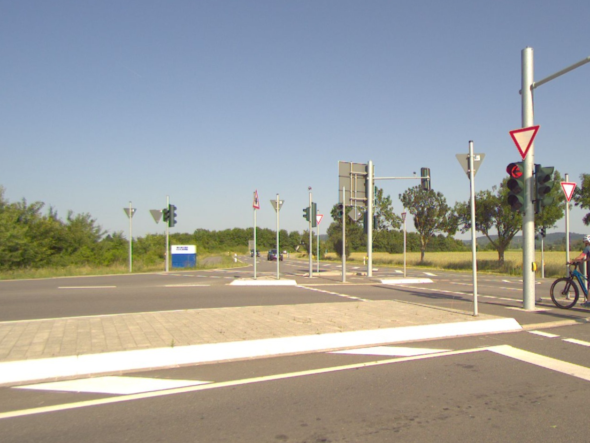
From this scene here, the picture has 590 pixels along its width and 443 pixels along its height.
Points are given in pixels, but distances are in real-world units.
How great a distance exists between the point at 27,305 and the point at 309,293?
6.70 metres

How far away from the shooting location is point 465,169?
8619 mm

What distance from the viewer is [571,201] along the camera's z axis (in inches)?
1333

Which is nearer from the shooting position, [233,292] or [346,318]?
[346,318]

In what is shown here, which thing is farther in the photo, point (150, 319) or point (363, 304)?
point (363, 304)

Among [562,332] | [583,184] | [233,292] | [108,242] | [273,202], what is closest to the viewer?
[562,332]

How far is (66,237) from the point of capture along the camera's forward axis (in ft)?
122

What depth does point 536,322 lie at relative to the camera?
8.12 meters

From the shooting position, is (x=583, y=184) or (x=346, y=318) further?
(x=583, y=184)

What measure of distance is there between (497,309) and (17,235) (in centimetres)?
3005

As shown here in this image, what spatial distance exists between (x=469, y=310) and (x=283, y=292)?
606 cm

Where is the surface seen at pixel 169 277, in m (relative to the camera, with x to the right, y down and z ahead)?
(-4.60, 2.03, 17.94)

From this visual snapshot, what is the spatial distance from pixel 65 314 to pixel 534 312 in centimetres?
899

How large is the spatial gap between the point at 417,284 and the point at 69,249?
1182 inches

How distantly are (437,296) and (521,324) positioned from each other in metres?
4.89

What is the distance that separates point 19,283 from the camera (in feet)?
46.9

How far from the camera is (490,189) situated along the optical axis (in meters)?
45.1

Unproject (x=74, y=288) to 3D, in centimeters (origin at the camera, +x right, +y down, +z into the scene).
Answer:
(-591, 177, 1342)

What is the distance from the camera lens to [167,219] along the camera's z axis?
25.9m

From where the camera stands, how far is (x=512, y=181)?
10.5 meters

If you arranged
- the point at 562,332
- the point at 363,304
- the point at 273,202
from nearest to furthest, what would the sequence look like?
the point at 562,332
the point at 363,304
the point at 273,202

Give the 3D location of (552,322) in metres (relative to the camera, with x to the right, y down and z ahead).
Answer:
(4.86, 1.83, 8.11)

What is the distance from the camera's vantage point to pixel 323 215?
24.9m
